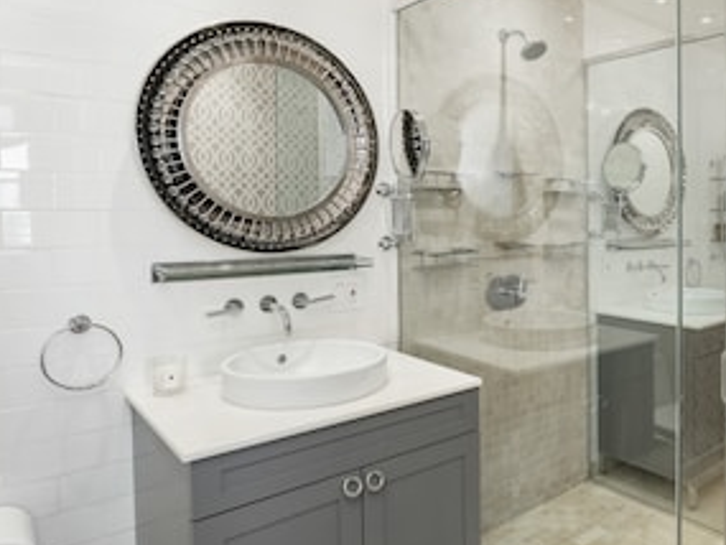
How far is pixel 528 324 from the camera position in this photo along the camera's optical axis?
242 cm

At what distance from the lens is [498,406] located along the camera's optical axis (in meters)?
2.39

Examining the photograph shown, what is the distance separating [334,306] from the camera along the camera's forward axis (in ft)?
7.79

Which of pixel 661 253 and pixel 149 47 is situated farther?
pixel 149 47

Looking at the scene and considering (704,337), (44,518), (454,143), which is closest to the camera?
(704,337)

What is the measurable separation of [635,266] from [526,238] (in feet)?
1.86

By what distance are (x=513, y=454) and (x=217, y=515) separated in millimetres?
1282

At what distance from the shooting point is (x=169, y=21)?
2086mm

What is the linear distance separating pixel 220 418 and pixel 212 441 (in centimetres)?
17

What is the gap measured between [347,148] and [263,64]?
39 centimetres

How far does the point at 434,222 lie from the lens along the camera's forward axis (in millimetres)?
2468

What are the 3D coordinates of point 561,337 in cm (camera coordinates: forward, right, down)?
(241, 84, 27)

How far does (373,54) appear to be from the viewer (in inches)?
94.5

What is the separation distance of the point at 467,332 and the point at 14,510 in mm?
1454

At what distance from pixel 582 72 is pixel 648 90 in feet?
1.66

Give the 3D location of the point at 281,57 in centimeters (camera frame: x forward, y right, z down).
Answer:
(221, -23, -73)

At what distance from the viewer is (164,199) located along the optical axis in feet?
6.82

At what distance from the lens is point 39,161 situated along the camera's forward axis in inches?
76.7

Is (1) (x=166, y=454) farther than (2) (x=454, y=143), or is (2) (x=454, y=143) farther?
(2) (x=454, y=143)

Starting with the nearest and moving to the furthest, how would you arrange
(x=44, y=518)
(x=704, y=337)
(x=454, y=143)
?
(x=704, y=337)
(x=44, y=518)
(x=454, y=143)

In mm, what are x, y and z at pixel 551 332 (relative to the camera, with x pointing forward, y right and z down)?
(2424, 797, 247)

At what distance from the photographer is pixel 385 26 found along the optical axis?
2423mm

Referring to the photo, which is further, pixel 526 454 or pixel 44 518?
pixel 526 454
